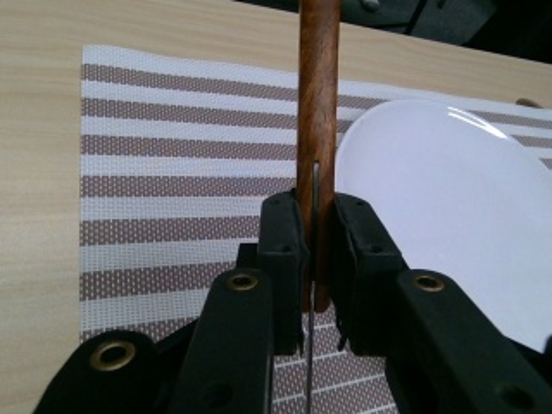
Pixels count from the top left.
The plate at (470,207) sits 0.238m from the camera.
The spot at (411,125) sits 0.248m from the camera.
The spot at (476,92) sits 0.324m from the camera.
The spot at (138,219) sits 0.170m from the camera.
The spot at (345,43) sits 0.292m from the camera.
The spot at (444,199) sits 0.234m from the camera.
